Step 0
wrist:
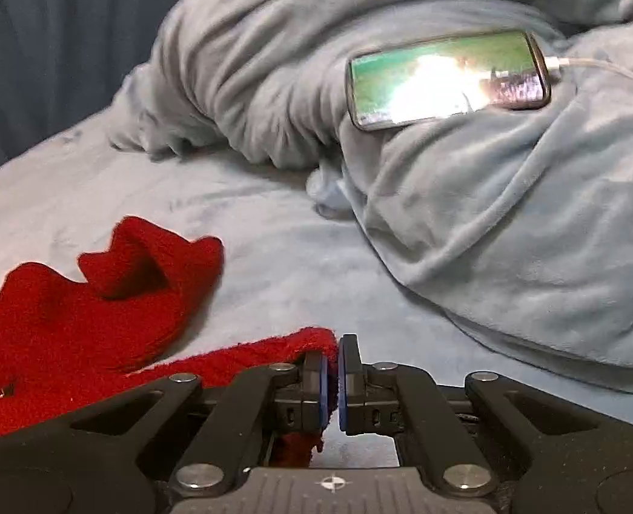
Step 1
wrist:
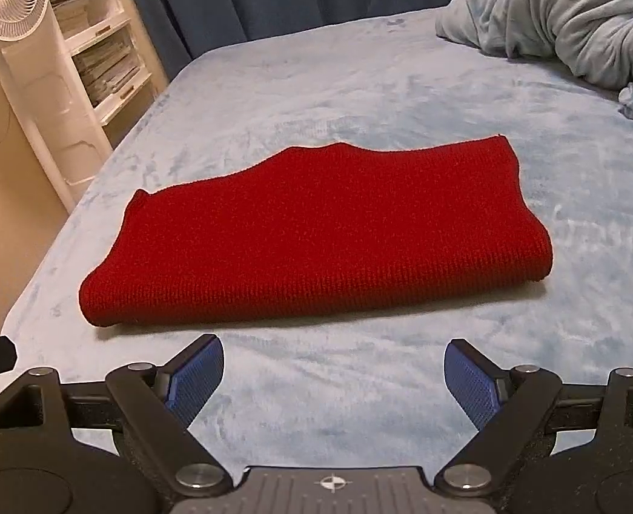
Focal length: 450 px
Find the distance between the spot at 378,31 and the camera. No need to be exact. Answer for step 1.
roughly 1235 millimetres
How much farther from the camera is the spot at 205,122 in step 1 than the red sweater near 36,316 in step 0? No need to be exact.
522 millimetres
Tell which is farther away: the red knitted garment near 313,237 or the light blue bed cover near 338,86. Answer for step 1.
the light blue bed cover
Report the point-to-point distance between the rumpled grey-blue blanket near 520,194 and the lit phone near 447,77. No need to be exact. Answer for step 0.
roughly 112 millimetres
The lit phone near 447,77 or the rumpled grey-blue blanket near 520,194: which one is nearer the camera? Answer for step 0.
the rumpled grey-blue blanket
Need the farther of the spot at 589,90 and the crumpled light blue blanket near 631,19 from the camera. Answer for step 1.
the spot at 589,90
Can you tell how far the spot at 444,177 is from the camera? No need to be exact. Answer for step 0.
roughly 302 millimetres
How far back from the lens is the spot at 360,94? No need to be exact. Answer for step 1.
roughly 877 millimetres
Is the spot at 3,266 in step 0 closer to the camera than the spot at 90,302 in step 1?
nope
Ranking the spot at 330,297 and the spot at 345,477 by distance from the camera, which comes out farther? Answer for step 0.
the spot at 330,297
